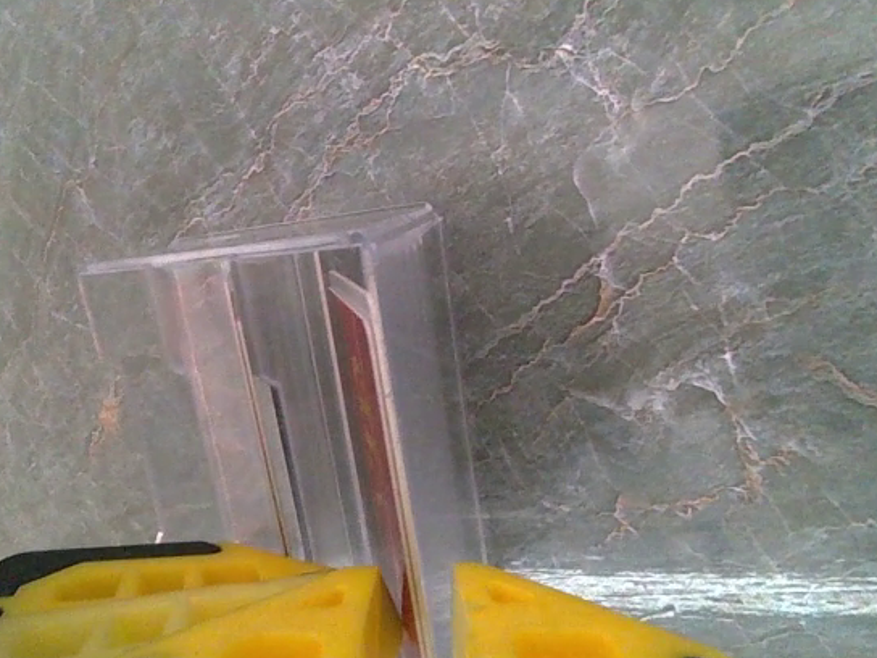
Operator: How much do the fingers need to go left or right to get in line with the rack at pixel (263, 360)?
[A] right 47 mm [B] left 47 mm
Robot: B
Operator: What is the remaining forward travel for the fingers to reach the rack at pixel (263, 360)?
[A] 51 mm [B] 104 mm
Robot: B
